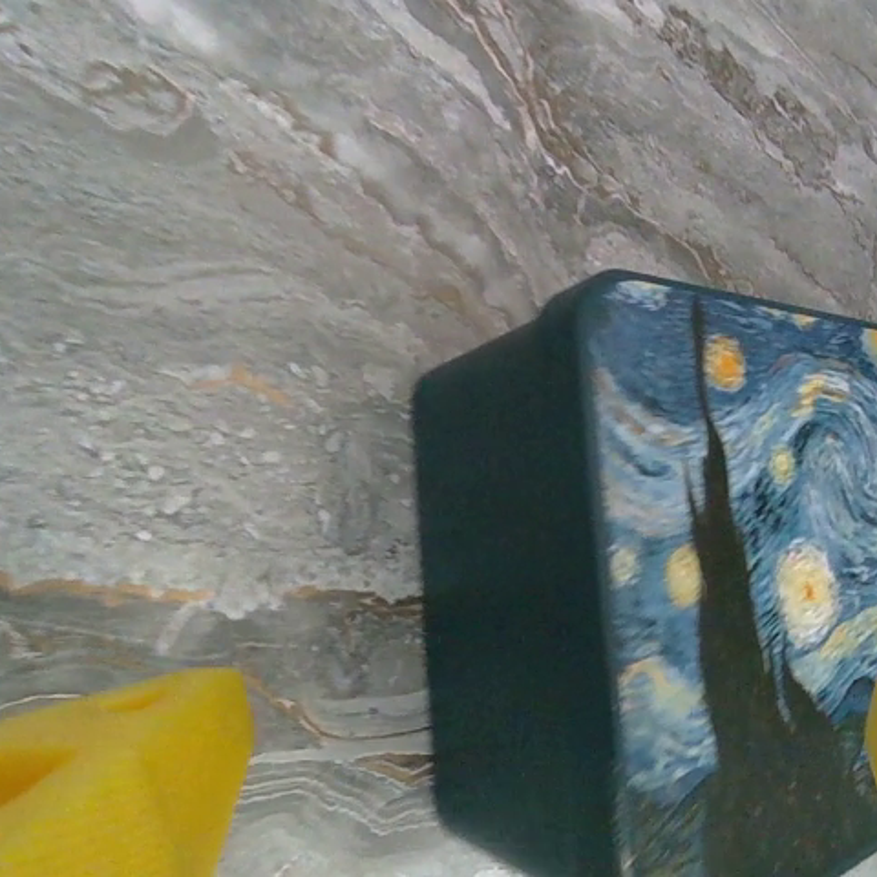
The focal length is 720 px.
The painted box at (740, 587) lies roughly 0.066 m from the fingertips.
